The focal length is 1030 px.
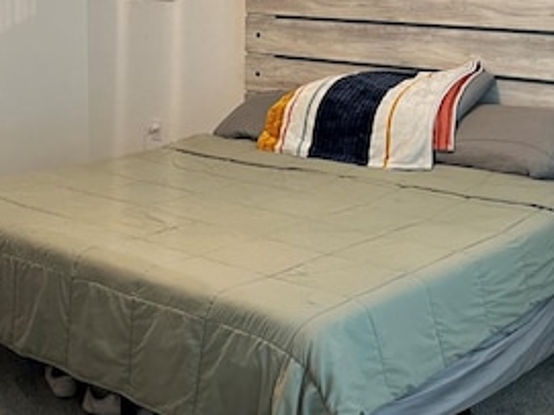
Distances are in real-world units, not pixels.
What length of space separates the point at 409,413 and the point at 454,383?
201mm

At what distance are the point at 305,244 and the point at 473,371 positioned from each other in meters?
0.58

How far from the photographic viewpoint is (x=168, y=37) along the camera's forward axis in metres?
5.16

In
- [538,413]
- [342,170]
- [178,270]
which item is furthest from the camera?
[342,170]

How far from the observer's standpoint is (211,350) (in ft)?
8.39

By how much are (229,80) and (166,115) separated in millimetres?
487

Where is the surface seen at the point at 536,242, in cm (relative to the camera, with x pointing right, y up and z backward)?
(77, -10, -307)

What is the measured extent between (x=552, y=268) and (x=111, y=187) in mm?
1495

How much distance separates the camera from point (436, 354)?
264 cm

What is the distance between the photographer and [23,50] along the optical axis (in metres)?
5.35

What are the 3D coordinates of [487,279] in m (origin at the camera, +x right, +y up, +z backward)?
(0.58, -0.19, -2.85)

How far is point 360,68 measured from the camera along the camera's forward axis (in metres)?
4.38

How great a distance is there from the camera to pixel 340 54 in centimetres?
443

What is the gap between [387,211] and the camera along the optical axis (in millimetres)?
3262

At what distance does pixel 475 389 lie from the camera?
295 centimetres

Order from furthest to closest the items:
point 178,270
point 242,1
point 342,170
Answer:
1. point 242,1
2. point 342,170
3. point 178,270

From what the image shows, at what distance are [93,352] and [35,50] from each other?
2.93 m

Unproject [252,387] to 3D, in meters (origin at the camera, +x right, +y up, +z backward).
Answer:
(-0.06, -0.42, -2.47)

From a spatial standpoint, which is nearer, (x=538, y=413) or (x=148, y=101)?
(x=538, y=413)

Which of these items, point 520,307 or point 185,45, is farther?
point 185,45

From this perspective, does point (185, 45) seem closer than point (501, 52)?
No

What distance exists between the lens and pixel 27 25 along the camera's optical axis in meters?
5.34

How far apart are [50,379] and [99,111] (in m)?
2.62
